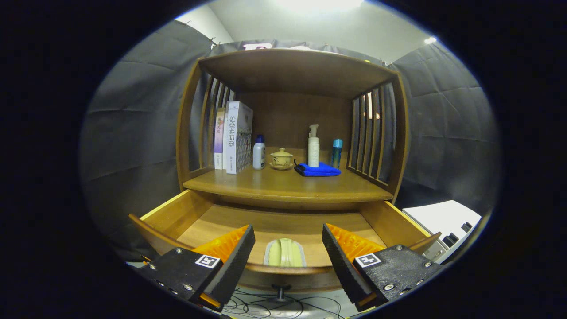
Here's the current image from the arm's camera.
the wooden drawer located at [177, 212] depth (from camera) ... 23.9 centimetres
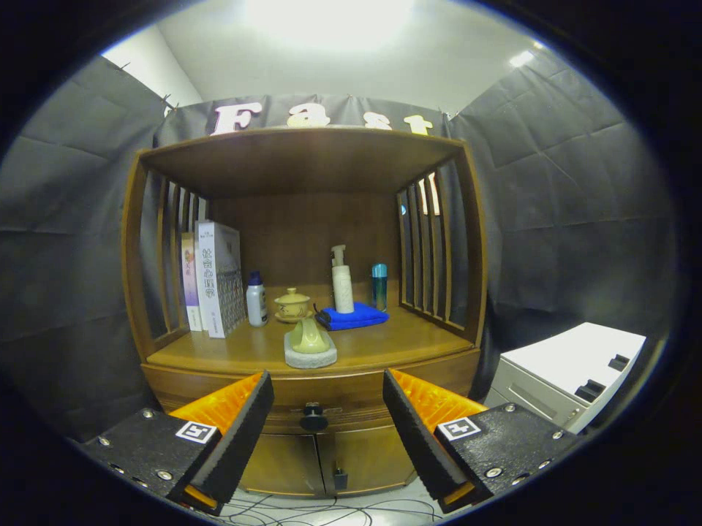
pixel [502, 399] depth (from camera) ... 43.7 centimetres
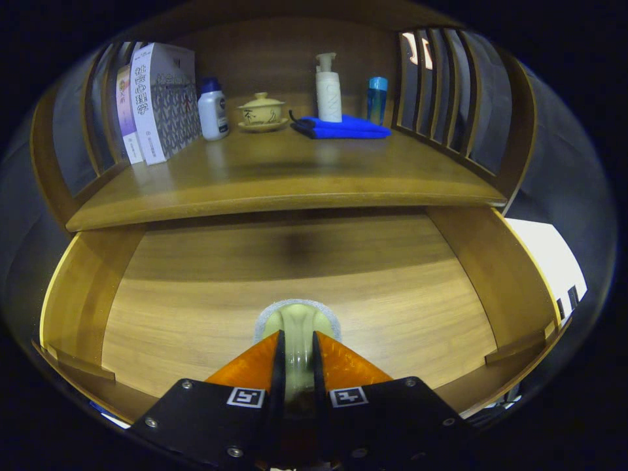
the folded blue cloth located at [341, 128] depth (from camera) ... 27.5 centimetres
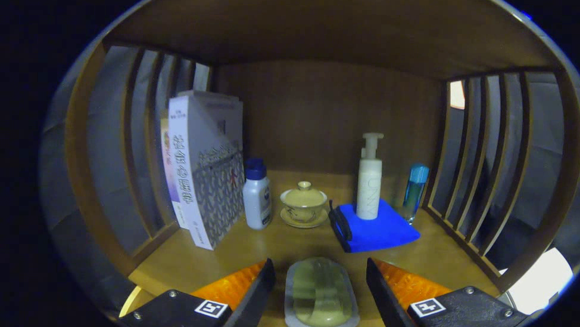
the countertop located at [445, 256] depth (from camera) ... 20.2 centimetres
